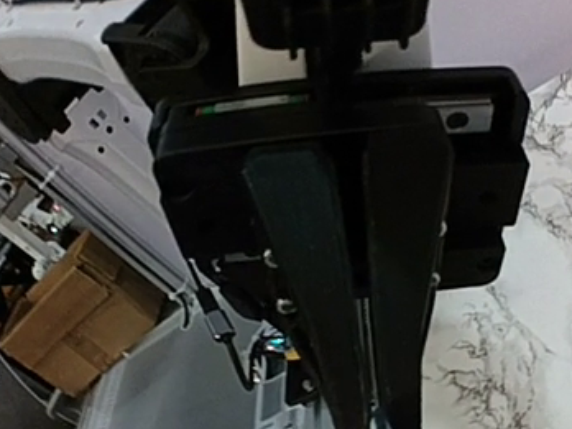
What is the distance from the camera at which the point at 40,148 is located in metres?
0.74

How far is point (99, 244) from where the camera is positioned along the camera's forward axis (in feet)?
2.87

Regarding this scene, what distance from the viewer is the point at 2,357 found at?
1.49 meters

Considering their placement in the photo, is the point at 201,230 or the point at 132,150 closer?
the point at 201,230

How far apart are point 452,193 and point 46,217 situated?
1325mm

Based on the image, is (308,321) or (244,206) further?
(244,206)

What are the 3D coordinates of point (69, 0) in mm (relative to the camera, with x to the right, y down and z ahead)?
(-138, -134, 320)

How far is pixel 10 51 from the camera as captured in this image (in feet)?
1.16

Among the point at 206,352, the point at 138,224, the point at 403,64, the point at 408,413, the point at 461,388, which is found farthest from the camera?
the point at 138,224

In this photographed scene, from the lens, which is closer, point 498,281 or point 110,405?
point 498,281

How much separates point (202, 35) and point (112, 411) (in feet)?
2.44

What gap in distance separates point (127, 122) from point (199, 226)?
0.34 metres

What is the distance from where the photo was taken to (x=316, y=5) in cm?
9.9

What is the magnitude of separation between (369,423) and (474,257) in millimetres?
80

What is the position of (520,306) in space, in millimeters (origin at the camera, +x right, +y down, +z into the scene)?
(185, 71, 412)

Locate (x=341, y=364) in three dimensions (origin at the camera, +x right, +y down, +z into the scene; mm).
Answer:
(11, 29, 108)

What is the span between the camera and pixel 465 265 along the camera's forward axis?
0.17 meters

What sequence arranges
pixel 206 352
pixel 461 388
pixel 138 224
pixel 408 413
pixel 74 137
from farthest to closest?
pixel 138 224 > pixel 206 352 > pixel 74 137 > pixel 461 388 > pixel 408 413

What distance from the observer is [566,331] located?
0.37 meters

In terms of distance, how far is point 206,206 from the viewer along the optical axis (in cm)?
14.9

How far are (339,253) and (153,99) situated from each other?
0.619ft

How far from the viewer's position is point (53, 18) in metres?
0.31

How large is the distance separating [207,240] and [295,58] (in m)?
0.06
